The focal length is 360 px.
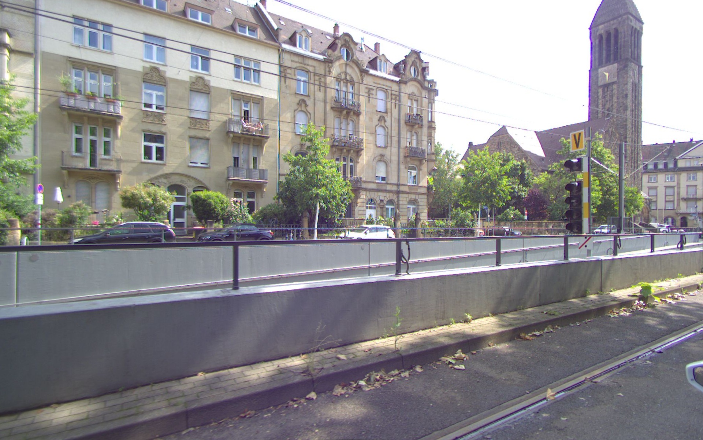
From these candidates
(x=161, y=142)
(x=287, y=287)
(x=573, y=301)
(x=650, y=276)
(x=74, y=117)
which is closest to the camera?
(x=573, y=301)

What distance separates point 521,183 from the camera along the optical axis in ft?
186

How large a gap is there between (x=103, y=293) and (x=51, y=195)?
19572 millimetres

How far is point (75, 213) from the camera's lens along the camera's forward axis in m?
19.6

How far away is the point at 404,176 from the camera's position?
3935 cm

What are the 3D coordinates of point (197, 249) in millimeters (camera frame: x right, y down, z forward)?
(-4562, 747, 10490)

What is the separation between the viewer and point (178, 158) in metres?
27.4

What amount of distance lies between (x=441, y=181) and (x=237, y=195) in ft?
129

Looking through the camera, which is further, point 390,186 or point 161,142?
point 390,186

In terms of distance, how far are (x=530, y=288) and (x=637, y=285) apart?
8.93 ft

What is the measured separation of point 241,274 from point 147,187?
14.2m

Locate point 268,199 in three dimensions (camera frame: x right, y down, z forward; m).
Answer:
(-7.39, -1.96, 31.30)

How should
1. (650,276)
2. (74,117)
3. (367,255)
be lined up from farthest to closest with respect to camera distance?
1. (74,117)
2. (367,255)
3. (650,276)

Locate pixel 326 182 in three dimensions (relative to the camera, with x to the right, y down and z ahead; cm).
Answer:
(-174, -240, 2254)

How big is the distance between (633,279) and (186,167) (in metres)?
27.9

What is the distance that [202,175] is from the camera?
28.3 meters

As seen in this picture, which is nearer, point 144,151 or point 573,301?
point 573,301

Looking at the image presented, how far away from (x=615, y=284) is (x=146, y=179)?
28.3m

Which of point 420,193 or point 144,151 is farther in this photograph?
point 420,193

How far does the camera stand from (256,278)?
1132 centimetres

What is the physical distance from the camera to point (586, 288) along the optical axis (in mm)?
7067

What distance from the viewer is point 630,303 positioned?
6.44 meters

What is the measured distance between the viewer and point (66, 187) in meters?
23.8
